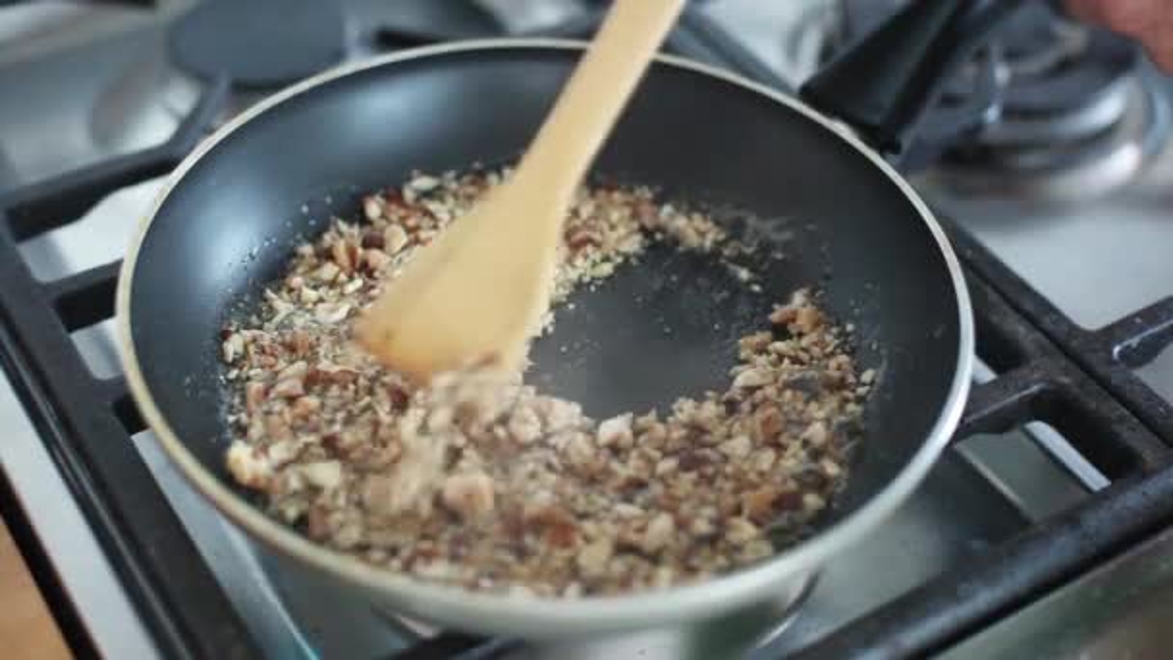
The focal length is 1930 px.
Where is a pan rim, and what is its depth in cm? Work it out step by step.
Pixel: (591, 606)
Opposite edges: (128, 381), (932, 462)
Apparent size = √((932 - 128)² + (462 - 381)²) = 808 px
Actual size ≈ 19.6 cm
Distance = focal length × actual size / apparent size = 1930 × 19.6 / 808 = 46.8 cm
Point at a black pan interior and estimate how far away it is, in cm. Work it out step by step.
Pixel: (606, 325)
Opposite edges: (161, 209), (942, 267)
Apparent size = √((942 - 161)² + (267 - 209)²) = 783 px
Actual size ≈ 24.8 cm
Distance = focal length × actual size / apparent size = 1930 × 24.8 / 783 = 61.1 cm
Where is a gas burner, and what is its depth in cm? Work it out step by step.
Pixel: (1063, 155)
Opposite edges: (927, 182), (1168, 126)
Apparent size = √((1168 - 927)² + (182 - 126)²) = 247 px
Actual size ≈ 8.7 cm
Distance = focal length × actual size / apparent size = 1930 × 8.7 / 247 = 68.0 cm
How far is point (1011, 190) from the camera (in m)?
0.676
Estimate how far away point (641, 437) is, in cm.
55.8
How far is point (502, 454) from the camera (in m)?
0.543
